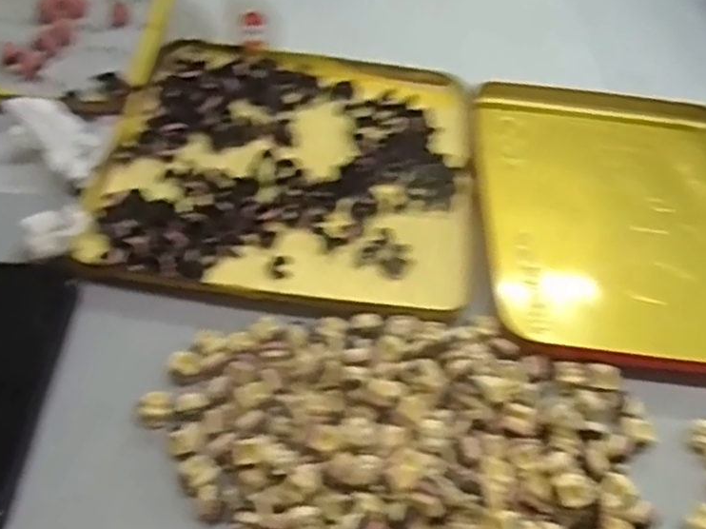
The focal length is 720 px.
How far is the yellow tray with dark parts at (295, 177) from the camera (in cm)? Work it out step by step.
Edges: (82, 195), (469, 244)
True span ≈ 26.5 cm
Span in the image = √((469 - 82)² + (244 - 195)²) = 390 px
Depth = focal length · true span / span in the image = 720 · 26.5 / 390 = 48.9 cm
